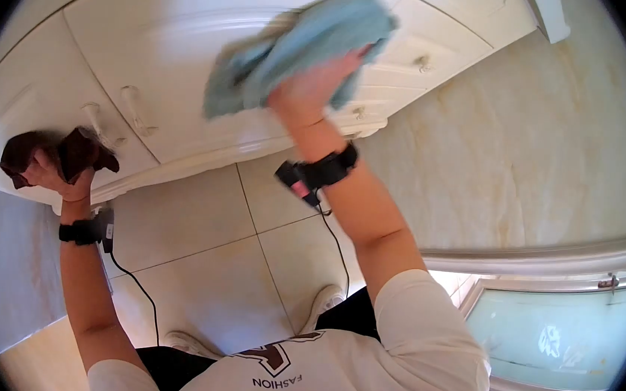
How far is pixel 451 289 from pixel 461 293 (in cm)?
9.9

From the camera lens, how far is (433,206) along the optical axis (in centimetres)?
59.0

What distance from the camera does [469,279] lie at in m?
0.999

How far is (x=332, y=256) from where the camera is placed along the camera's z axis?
28.67 inches

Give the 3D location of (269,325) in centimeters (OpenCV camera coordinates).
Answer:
(-13.0, 39.1, 60.1)

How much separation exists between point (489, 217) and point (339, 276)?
0.492 m

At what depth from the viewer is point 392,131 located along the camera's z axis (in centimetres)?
64.9

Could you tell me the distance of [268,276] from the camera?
65.6cm

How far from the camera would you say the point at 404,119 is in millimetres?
598

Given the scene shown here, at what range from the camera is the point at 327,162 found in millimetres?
274

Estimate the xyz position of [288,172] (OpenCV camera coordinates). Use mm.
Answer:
(-30, -28, 286)

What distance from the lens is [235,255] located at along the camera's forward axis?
63.7cm

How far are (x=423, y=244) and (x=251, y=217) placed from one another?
53.5 centimetres

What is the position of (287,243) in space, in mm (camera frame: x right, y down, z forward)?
(-79, 147, 695)

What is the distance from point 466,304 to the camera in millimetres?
919
